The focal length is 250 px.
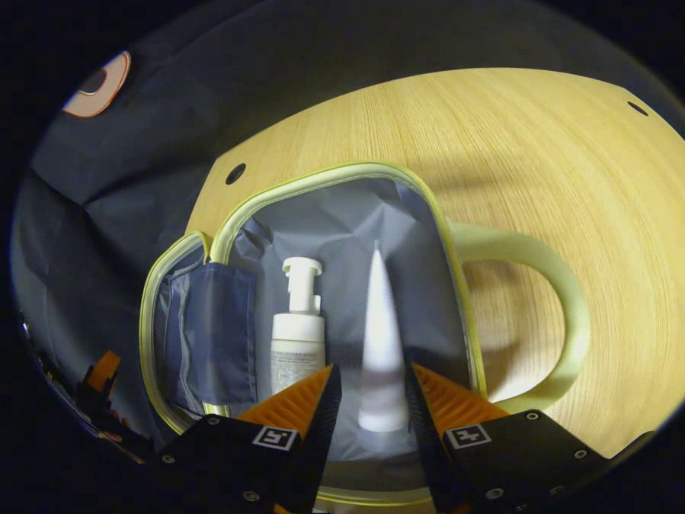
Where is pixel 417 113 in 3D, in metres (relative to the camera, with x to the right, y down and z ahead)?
(0.097, -0.229, 0.285)

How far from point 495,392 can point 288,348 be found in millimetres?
172

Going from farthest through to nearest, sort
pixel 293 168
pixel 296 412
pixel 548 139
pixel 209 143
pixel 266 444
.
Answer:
1. pixel 209 143
2. pixel 293 168
3. pixel 548 139
4. pixel 296 412
5. pixel 266 444

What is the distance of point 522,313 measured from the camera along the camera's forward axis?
0.158 m

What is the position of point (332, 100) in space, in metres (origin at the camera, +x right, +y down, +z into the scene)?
(-0.026, -0.337, 0.389)

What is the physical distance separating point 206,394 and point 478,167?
366 mm

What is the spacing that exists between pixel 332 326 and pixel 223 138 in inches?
21.92

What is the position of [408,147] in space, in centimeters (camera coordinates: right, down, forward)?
(7.4, -15.0, 26.7)

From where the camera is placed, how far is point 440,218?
0.447 ft

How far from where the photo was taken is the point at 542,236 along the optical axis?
0.174 m

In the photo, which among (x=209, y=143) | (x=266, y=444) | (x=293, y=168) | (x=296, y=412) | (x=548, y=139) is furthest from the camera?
(x=209, y=143)

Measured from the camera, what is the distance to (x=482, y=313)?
17.4cm

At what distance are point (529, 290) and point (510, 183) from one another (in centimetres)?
12.6

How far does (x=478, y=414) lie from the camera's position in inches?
2.72

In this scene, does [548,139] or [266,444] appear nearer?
[266,444]

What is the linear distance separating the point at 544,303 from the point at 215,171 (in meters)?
0.631

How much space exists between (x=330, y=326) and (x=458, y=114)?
0.333 m

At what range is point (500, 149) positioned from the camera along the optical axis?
0.221m

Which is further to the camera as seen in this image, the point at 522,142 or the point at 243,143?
the point at 243,143

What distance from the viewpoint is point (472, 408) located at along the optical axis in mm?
75

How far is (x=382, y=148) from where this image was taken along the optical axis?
28.0cm

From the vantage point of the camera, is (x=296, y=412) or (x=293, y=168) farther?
(x=293, y=168)

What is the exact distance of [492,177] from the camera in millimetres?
214
